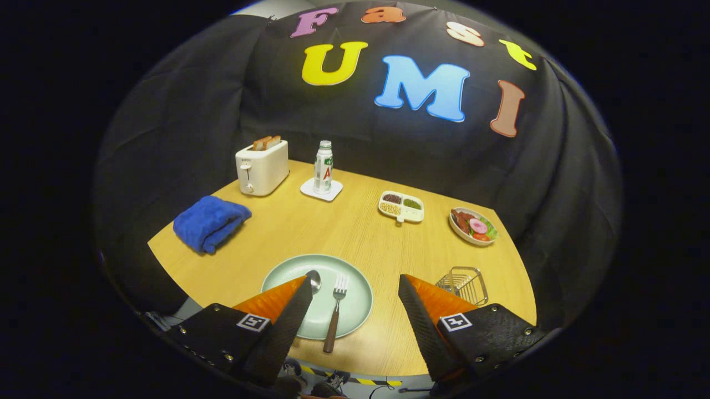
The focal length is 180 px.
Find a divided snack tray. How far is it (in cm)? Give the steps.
Position in the image: (392, 206)
Endpoints: (378, 201), (423, 214)
Size in pixels = √((423 - 378)² + (214 - 201)²) = 47 px
Real size ≈ 13.5 cm
Depth = focal length · real size / size in pixels = 180 · 13.5 / 47 = 51.7 cm
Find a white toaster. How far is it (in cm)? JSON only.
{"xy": [252, 169], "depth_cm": 40.4}
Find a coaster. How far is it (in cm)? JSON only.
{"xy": [336, 186], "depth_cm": 54.9}
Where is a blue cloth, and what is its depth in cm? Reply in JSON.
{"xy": [218, 216], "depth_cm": 25.4}
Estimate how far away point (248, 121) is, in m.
0.629
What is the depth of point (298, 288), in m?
0.107
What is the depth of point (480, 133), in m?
0.489
